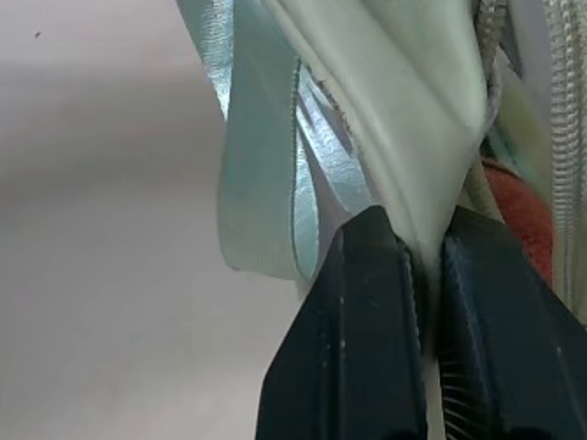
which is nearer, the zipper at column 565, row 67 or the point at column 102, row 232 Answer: The zipper at column 565, row 67
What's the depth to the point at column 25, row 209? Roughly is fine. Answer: 28 centimeters
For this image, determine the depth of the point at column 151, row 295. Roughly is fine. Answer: 25 centimeters
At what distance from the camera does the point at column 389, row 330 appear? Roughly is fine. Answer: 7 centimeters
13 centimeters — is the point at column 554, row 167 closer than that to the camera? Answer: Yes
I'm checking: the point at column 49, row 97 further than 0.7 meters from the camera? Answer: No
